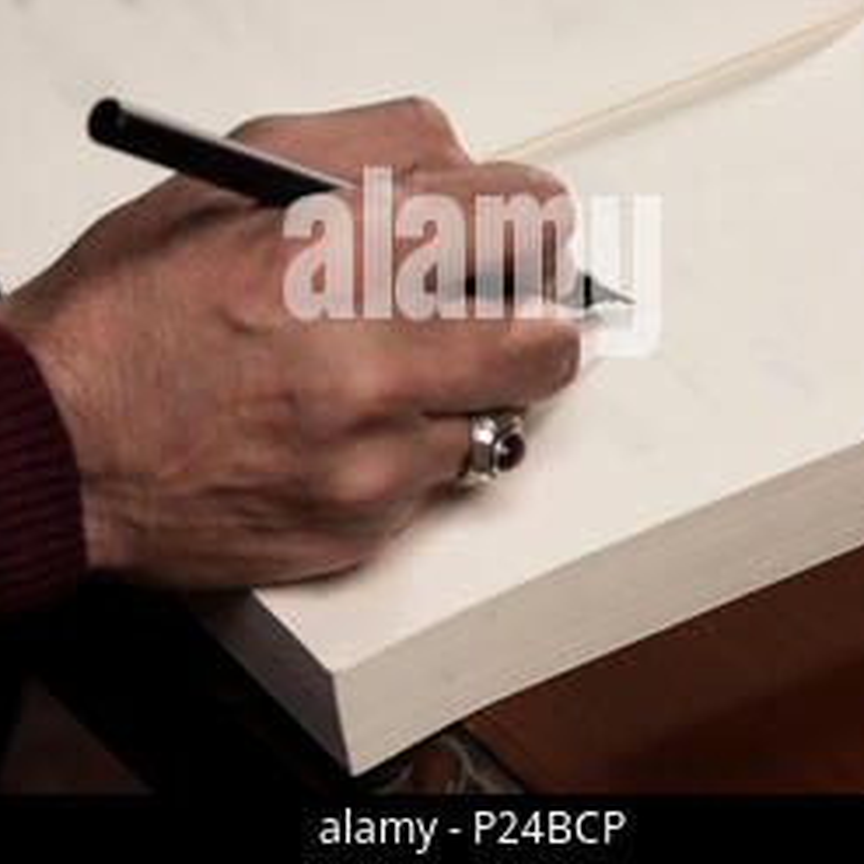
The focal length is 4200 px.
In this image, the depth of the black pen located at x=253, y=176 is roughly 0.961 m.
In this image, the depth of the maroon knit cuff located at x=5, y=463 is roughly 0.959 m.
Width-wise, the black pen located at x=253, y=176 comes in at 0.010 m.
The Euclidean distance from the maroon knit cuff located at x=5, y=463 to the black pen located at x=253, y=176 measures 0.087 m.
